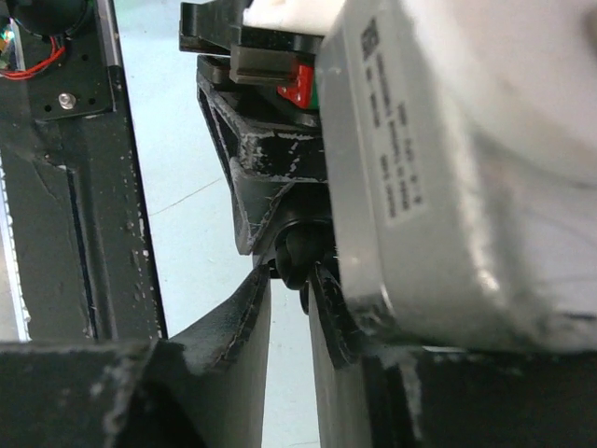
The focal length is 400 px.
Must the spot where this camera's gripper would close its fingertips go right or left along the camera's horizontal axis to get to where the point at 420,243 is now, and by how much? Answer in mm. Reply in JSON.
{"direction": "right", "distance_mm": 16}

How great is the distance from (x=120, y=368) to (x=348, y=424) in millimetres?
40

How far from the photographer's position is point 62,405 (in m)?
0.03

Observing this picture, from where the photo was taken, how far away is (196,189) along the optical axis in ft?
1.21

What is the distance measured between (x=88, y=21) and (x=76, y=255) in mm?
212

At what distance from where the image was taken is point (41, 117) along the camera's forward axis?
0.36 meters

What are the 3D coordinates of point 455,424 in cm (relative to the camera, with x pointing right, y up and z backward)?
(1.2, -1.6, -3.1)

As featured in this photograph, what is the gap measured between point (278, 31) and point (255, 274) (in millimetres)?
76

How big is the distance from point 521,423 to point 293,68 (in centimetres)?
6.7

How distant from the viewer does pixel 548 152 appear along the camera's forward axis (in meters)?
0.04

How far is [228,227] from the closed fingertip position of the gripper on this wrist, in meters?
0.23

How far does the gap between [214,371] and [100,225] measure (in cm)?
36.0

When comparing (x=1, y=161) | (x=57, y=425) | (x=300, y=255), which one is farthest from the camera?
(x=1, y=161)

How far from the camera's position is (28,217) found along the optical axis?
14.12 inches

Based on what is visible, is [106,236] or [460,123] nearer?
[460,123]

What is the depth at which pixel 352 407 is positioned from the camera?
0.186 feet

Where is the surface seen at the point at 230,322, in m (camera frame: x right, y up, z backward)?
(-0.015, -0.022, -0.089)

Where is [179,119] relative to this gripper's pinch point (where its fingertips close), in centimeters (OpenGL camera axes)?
(-10.7, 11.4, -22.0)

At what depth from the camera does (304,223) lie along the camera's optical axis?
14.3 cm

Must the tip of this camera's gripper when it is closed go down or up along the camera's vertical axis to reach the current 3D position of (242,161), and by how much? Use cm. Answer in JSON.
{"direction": "up", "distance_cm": 3.0}

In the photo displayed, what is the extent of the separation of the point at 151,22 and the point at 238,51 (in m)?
0.35

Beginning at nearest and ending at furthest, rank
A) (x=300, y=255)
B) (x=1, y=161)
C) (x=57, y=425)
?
(x=57, y=425)
(x=300, y=255)
(x=1, y=161)

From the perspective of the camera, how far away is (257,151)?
7.7cm

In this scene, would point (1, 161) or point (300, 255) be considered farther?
point (1, 161)

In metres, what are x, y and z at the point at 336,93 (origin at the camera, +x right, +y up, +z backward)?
(0.005, 0.018, -0.055)

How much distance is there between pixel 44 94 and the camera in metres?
0.35
